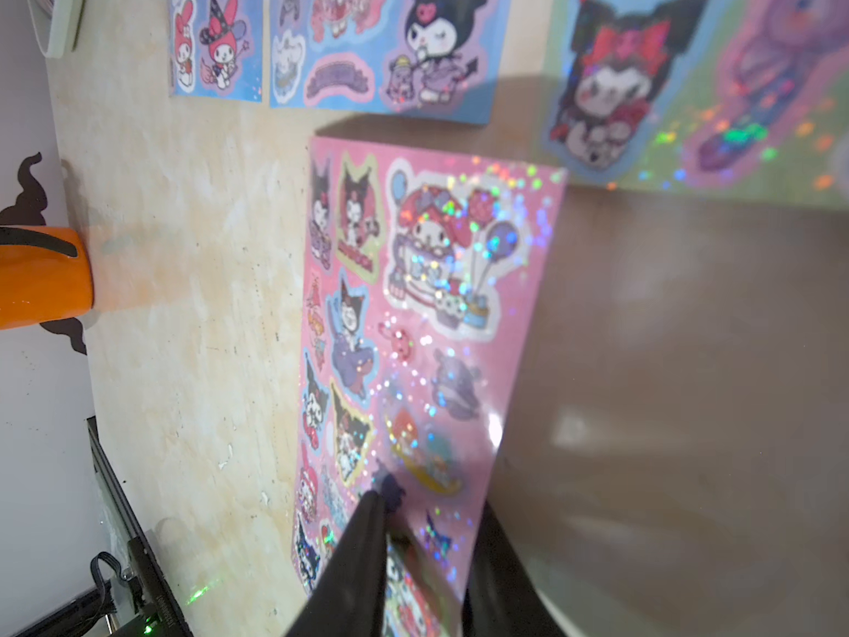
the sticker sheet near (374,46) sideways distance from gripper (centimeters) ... 1.2 left
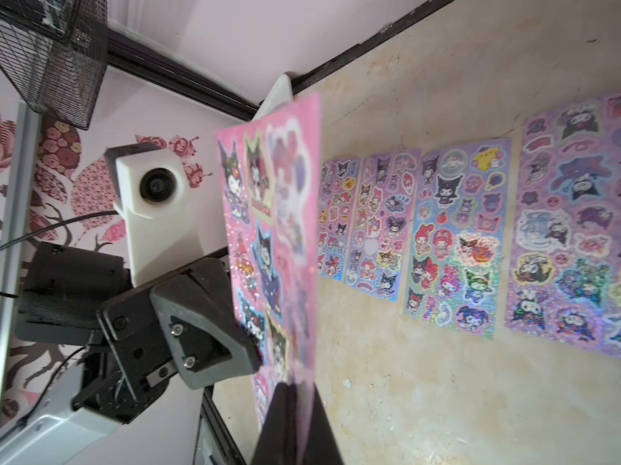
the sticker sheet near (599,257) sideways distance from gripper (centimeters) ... 21.1 right
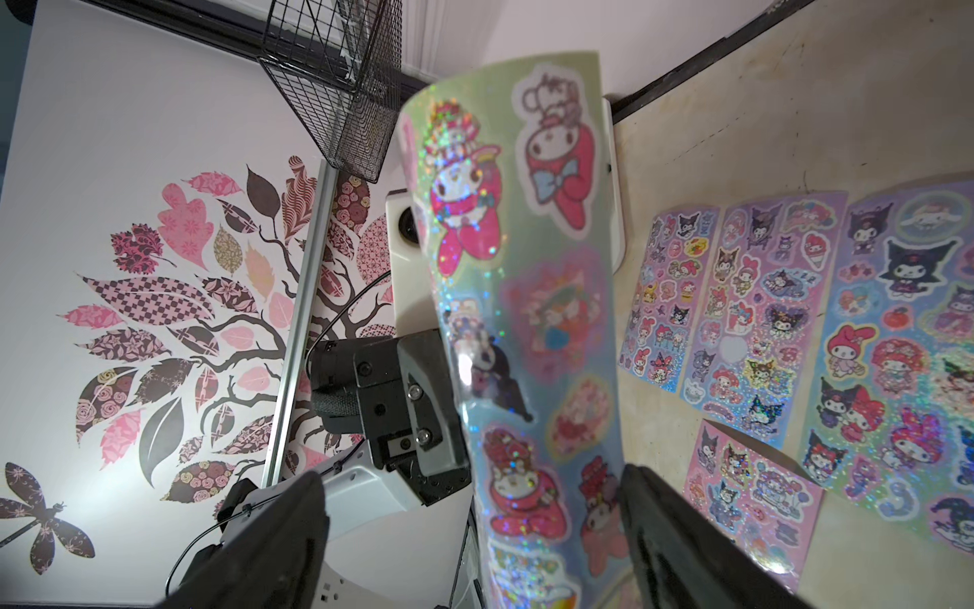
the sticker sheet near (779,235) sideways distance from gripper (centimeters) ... 22.9 right
